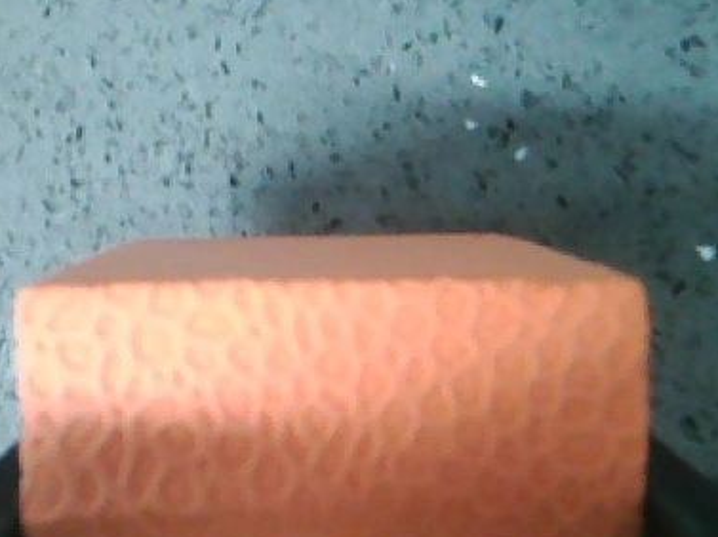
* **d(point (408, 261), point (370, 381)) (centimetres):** 2
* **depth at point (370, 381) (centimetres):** 9
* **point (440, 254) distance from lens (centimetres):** 12
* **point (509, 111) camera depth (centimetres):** 16
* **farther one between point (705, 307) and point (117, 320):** point (705, 307)
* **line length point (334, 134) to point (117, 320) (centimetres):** 9
